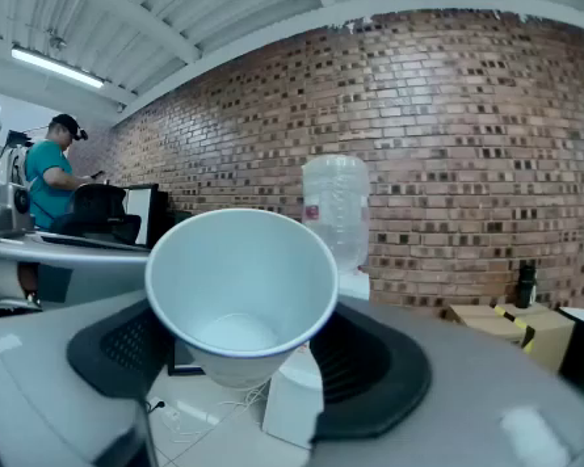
measured distance the dispenser at 337,211 to the spot at 269,207 (inches): 22.6
pixel of the cup: 240,290
